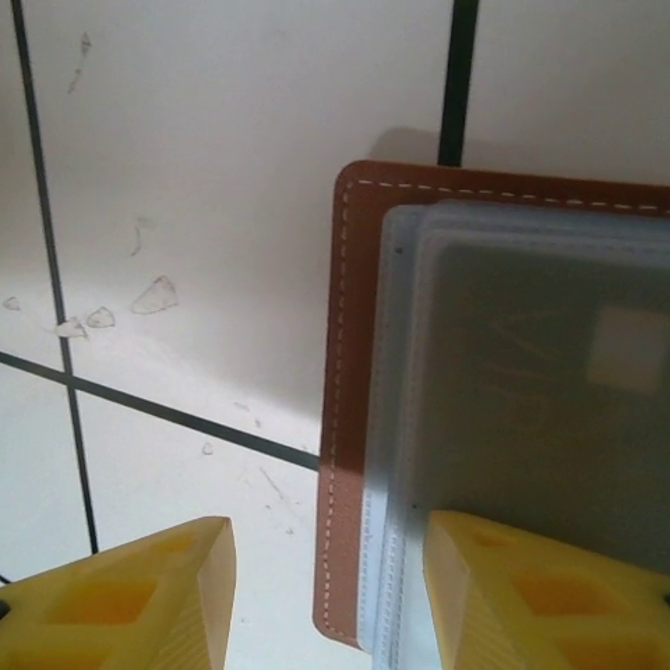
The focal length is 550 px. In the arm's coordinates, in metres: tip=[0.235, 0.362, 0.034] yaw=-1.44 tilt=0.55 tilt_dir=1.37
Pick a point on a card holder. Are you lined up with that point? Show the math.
Card holder: pixel (341, 419)
Spot straight below the gripper: (366, 503)
Gap right in the picture ~ -0.006 m
Gap up in the picture ~ 0.016 m
Picture right, in the arm's axes = (cos(yaw), sin(yaw)) = (cos(-1.44), sin(-1.44)) = (0.130, -0.991)
Picture up, in the arm's axes = (-sin(yaw), cos(yaw)) = (0.991, 0.130)
Move = gap right * picture right + gap up * picture up = -0.006 * (0.130, -0.991) + 0.016 * (0.991, 0.130) = (0.015, 0.008) m
Target = tip + move = (0.235, 0.362) + (0.015, 0.008) = (0.250, 0.370) m
Distance to move = sqrt(0.015**2 + 0.008**2) = 0.017 m
Lined up (within 0.02 m)? 0.017 < 0.02, so yes
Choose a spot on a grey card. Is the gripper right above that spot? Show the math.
Grey card: pixel (600, 434)
Spot straight below the gripper: (366, 503)
Gap right in the picture ~ 0.037 m
Gap up in the picture ~ 0.024 m
Picture right, in the arm's axes = (cos(yaw), sin(yaw)) = (cos(-1.44), sin(-1.44)) = (0.130, -0.991)
Picture up, in the arm's axes = (-sin(yaw), cos(yaw)) = (0.991, 0.130)
Move = gap right * picture right + gap up * picture up = 0.037 * (0.130, -0.991) + 0.024 * (0.991, 0.130) = (0.029, -0.034) m
Target = tip + move = (0.235, 0.362) + (0.029, -0.034) = (0.264, 0.328) m
Distance to move = sqrt(0.029**2 + (-0.034)**2) = 0.045 m
Lined up (within 0.02 m)? 0.045 >= 0.02, so no
